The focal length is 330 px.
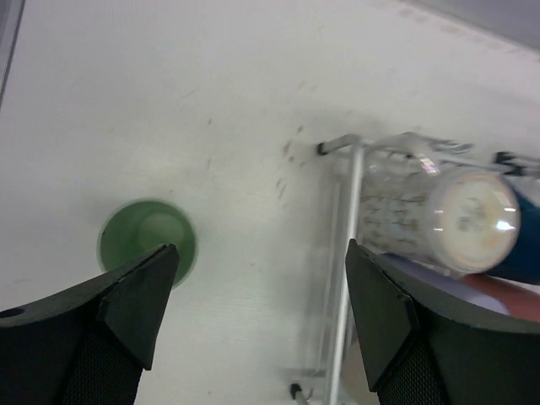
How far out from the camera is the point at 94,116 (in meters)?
0.340

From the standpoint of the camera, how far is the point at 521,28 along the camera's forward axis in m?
0.471

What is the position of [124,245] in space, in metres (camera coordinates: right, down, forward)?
(-0.126, 0.034, 0.273)

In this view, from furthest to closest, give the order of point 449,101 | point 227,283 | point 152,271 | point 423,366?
1. point 449,101
2. point 227,283
3. point 152,271
4. point 423,366

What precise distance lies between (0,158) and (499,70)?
622mm

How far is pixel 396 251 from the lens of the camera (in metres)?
0.320

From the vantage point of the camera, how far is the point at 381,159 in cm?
41.5

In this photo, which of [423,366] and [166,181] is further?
[166,181]

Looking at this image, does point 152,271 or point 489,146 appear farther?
point 489,146

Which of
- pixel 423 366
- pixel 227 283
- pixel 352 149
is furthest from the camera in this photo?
pixel 227 283

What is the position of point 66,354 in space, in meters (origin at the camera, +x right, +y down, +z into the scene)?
(-0.046, 0.033, 0.072)

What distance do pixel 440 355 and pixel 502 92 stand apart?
523 mm

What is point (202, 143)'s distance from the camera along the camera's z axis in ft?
1.201

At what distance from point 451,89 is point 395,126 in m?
0.104

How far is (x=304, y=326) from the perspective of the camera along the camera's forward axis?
398mm

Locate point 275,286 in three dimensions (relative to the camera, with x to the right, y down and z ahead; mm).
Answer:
(0, 96, 389)

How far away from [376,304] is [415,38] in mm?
435

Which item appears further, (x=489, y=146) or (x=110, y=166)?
(x=489, y=146)

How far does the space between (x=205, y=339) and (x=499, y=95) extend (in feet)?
1.677

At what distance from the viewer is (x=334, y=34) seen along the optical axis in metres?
0.401

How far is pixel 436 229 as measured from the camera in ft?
0.829

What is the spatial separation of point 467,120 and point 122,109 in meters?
0.439

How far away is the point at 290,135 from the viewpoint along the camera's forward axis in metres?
0.389
